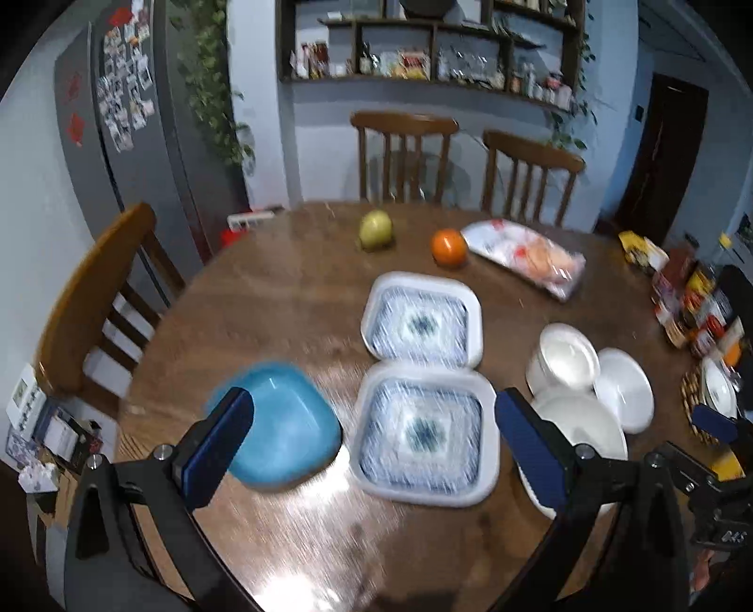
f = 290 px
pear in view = Yes.
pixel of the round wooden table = x=283, y=292
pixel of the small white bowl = x=565, y=360
